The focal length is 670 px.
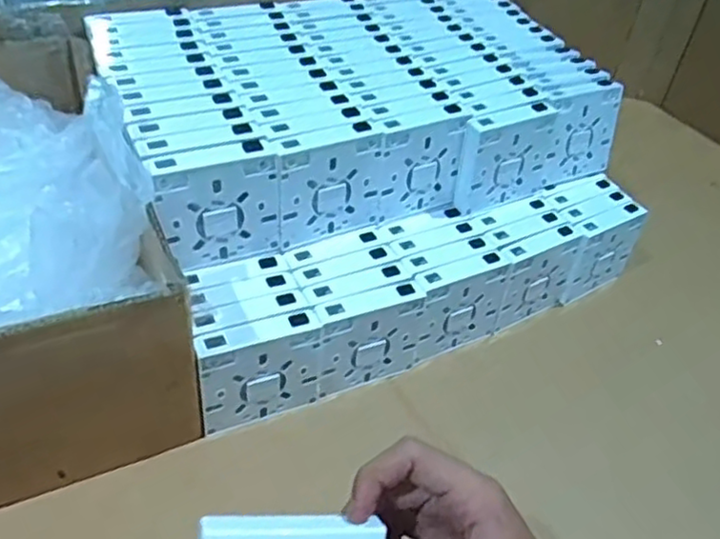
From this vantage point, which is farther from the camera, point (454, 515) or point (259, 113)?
point (259, 113)

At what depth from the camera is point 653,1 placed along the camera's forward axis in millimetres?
900

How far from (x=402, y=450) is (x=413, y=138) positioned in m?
0.285

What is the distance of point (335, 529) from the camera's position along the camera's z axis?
0.318 meters

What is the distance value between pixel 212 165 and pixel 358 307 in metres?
0.141

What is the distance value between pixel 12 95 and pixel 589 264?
50.2cm

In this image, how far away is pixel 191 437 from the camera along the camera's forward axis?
49.4 centimetres

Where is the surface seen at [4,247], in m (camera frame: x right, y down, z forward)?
(-0.225, -0.014, 0.458)

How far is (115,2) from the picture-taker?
233.5cm

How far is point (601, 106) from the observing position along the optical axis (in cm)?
62.3

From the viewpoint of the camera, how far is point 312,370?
50.8 centimetres

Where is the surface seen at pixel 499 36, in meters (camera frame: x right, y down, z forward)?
(0.142, -0.237, 0.683)

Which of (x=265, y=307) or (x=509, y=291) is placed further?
(x=509, y=291)

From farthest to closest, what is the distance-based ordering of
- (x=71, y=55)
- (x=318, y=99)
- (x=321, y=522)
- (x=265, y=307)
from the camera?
(x=71, y=55), (x=318, y=99), (x=265, y=307), (x=321, y=522)

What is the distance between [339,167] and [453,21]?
0.891 ft

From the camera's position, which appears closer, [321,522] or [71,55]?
[321,522]

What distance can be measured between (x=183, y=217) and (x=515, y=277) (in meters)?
0.272

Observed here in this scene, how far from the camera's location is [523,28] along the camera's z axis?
2.291ft

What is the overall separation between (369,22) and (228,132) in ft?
0.808

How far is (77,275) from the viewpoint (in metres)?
0.432

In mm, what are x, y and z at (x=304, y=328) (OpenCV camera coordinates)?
(-38, 41, 478)

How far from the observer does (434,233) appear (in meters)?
0.572

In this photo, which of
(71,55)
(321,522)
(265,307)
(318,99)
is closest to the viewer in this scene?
(321,522)
